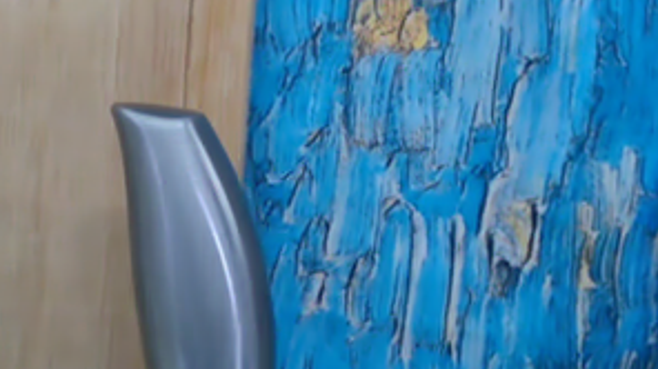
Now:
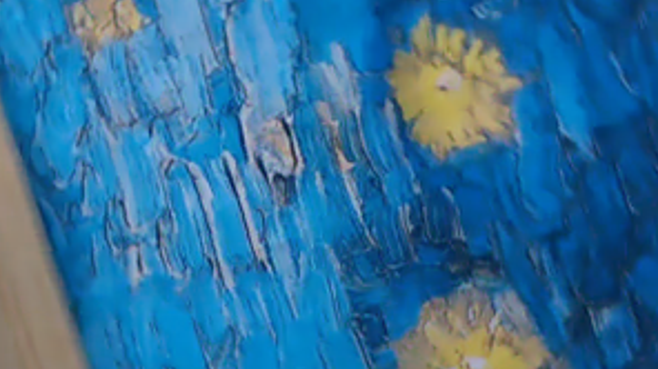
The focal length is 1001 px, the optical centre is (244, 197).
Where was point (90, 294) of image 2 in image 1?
hidden
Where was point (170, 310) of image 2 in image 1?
[331, 355]
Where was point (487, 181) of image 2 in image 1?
out of view
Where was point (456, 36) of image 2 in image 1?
out of view
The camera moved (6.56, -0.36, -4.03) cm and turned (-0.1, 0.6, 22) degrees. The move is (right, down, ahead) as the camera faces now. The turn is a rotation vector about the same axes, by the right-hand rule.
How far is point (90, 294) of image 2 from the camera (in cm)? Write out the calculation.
Same point in image 1: hidden, so can't triangulate
Estimated depth ≈ 34.7 cm
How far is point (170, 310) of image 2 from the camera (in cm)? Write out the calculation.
Same point in image 1: (331, 355)
Lens distortion: small
With the camera's turn undone = (331, 355) rotated by (0.1, -0.6, -22) degrees = (373, 311)
Shift in x = 373 - 170 = 203 px
Pixels from centre = 373 - 244 = 129 px
Depth = (focal length × move right - pixels from centre × move ahead) / shift = (1001 × 6.56 - 129 × (-4.03)) / 203 = (6566.56 - (-519.87)) / 203 = 7086.43 / 203 = 34.9 cm
